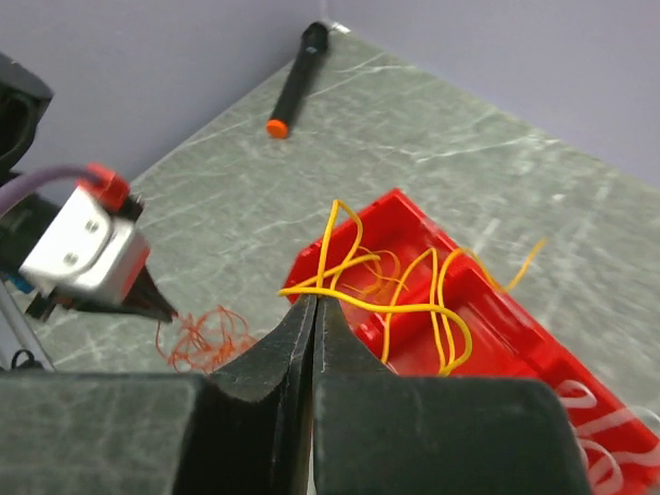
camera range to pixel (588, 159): 23.0in
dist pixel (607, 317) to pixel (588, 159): 9.2in
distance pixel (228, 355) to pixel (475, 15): 22.2in
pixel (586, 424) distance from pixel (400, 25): 24.7in
